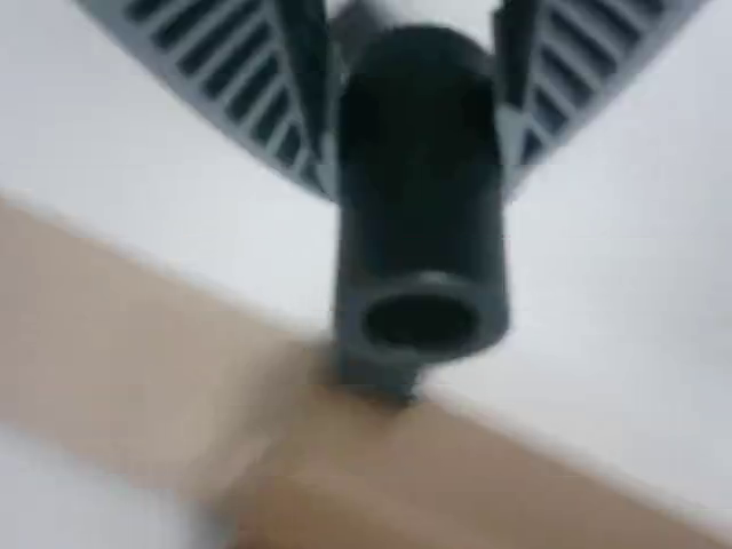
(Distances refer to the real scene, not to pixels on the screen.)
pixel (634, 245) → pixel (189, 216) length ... 31.4 cm
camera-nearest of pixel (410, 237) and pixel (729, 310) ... pixel (410, 237)
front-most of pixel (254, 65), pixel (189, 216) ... pixel (254, 65)
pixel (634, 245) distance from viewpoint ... 35.9 cm
